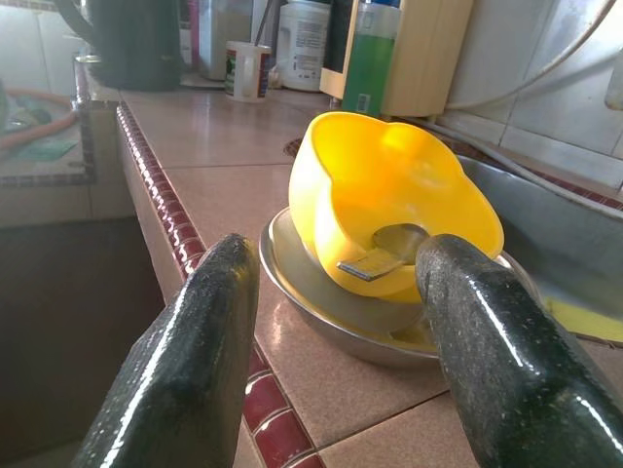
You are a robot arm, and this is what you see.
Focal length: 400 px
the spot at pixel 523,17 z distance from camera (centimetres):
61.1
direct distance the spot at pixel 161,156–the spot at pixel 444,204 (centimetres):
28.8
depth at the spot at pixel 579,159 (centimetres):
56.6
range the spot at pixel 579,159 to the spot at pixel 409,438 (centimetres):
57.2
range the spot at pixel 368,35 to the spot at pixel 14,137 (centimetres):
57.8
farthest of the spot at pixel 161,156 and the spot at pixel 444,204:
spot at pixel 161,156
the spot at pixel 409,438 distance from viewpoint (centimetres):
15.0
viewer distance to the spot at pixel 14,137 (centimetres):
62.6
